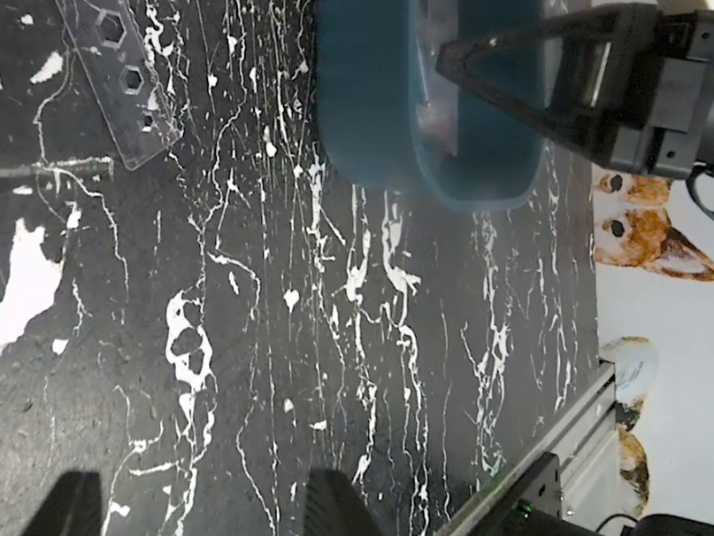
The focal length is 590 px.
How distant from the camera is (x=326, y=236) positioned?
333 millimetres

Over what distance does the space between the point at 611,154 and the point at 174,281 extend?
21.1cm

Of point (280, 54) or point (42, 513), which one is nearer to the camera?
point (42, 513)

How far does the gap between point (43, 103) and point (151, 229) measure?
6.7 centimetres

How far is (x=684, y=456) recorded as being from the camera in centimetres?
78.6

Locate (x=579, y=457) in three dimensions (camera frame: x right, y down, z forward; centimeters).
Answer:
(20.6, 16.8, 70.0)

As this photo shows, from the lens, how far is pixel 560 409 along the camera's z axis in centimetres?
65.9

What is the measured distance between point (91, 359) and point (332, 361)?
0.16 metres

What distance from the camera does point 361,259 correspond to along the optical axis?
36.3cm

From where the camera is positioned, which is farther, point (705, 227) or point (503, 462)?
point (705, 227)

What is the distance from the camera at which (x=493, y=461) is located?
53.8 cm

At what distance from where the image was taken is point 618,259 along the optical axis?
76.9cm

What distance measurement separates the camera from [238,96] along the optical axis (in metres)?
0.27

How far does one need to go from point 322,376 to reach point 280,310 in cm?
5.2

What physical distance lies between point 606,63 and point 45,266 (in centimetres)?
27.3

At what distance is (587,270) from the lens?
0.71 meters

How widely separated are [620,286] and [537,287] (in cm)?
22.1

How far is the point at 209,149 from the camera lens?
25.6 cm

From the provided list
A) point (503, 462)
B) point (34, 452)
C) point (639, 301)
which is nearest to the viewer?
point (34, 452)

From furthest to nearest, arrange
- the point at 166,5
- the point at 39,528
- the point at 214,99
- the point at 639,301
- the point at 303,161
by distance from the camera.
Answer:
the point at 639,301 → the point at 303,161 → the point at 214,99 → the point at 166,5 → the point at 39,528

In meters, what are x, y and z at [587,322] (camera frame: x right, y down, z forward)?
(0.228, 0.045, 0.716)

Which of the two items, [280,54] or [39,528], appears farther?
[280,54]

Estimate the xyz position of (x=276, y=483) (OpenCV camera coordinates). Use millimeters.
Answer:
(-44, 99, 317)
